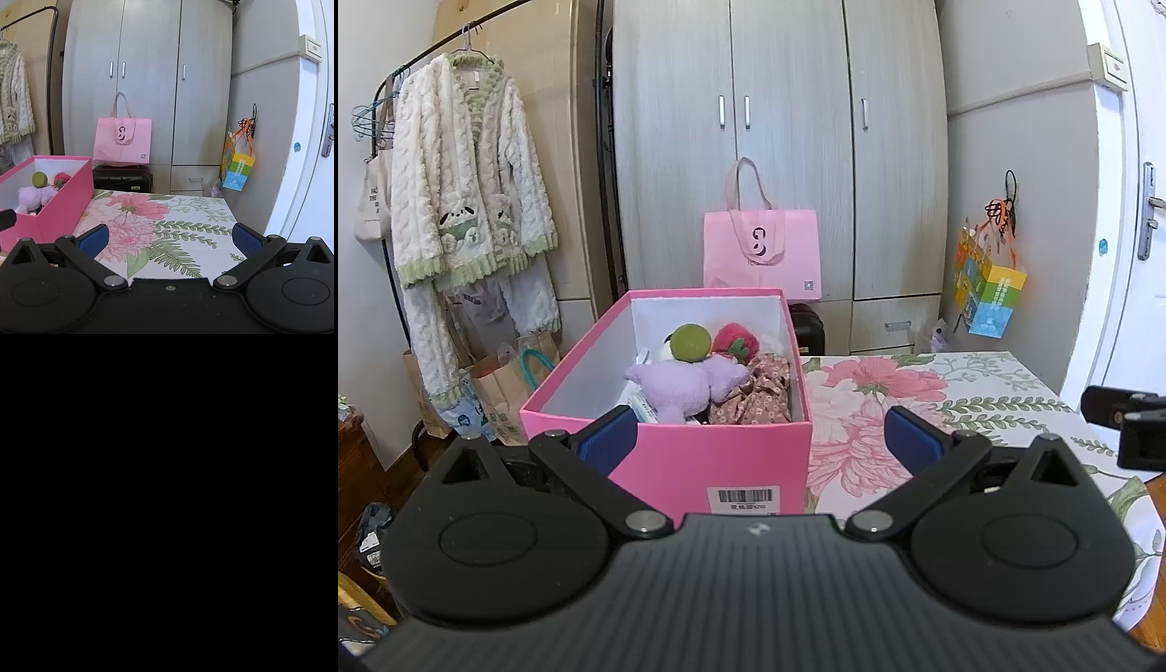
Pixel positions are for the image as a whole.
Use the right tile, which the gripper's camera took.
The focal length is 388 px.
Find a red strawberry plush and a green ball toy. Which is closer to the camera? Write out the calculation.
Red strawberry plush: at (735, 339), depth ~ 41.3 cm
Green ball toy: at (692, 342), depth ~ 37.4 cm
Depths: 37.4 < 41.3
Closer to the camera: green ball toy
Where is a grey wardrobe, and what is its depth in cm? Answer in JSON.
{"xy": [778, 144], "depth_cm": 101.5}
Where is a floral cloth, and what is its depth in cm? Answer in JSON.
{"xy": [759, 392], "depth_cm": 35.7}
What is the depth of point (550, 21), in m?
0.819
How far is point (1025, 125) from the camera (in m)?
0.687
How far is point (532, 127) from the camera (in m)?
0.966
